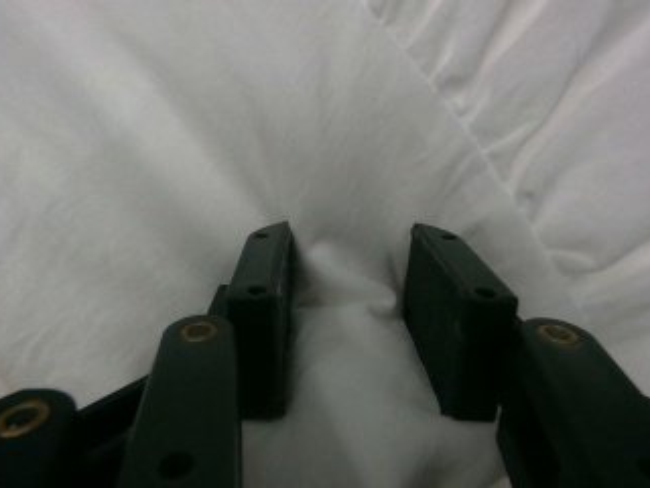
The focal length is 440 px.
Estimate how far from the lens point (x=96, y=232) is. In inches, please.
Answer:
5 inches
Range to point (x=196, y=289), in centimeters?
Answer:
14 centimeters
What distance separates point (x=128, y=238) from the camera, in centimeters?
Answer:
14 centimeters
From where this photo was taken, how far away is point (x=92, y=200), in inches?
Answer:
6 inches
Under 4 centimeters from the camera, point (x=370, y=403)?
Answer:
no
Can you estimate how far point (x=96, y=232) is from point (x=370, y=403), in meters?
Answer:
0.10 meters
